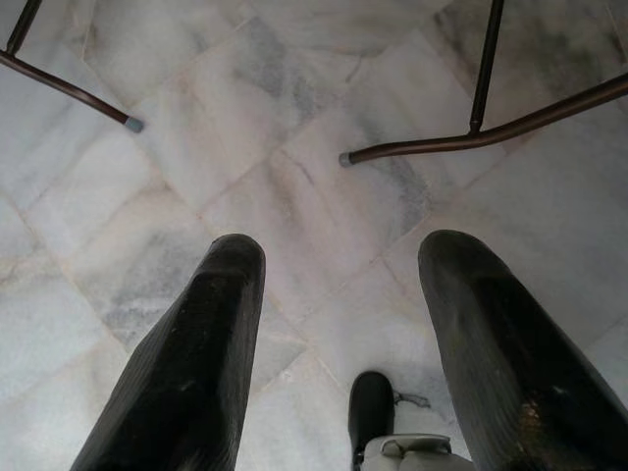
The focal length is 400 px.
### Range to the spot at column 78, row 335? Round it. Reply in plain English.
About 0.70 m from the camera.

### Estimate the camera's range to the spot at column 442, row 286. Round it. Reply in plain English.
Approximately 0.09 m.

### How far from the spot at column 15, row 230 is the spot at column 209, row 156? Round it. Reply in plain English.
Just about 0.40 m.

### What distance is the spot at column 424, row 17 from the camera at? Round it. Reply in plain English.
Maybe 0.81 m.

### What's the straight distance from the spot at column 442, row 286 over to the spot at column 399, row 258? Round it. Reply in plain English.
Around 0.61 m, point to point.

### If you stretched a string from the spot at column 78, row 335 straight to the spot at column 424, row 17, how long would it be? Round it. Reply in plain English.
The distance is about 0.90 m.

